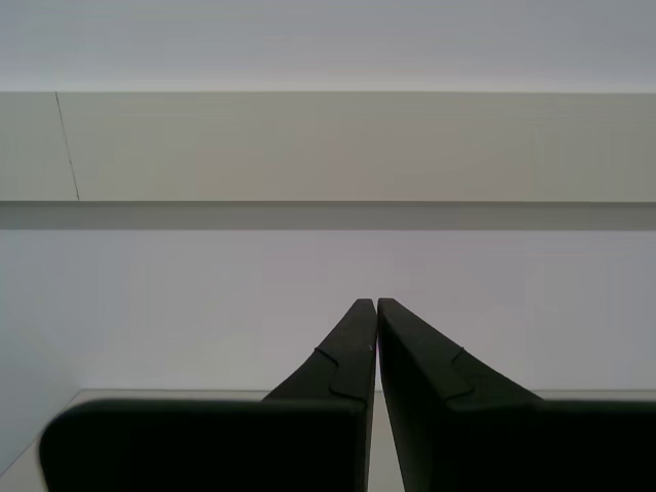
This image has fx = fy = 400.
How far does the camera sit from the point at (x=453, y=192) (millimeters)? Tell me briefly. Close to 483mm.
For the log: distance between the point at (x=283, y=366) and the point at (x=133, y=219) (millimeters)? Tell me briefly. Close to 290mm.
Determine whether the point at (x=125, y=170) is positioned at a distance of less than 270mm from the camera. no
does the point at (x=548, y=183) sit closer to the lens than the point at (x=283, y=366) does yes
Now determine: the point at (x=18, y=119) or the point at (x=133, y=219), which is farther from the camera? Tell me briefly. The point at (x=133, y=219) sits farther back.
Work out how far the point at (x=509, y=322) is from the camera's viewpoint. Answer in millimeters. Tell me briefly. 579mm from the camera.
Could you tell me how far apart the point at (x=548, y=183) and the point at (x=18, y=119) really are (millimeters)? Tell me briefly. 613mm
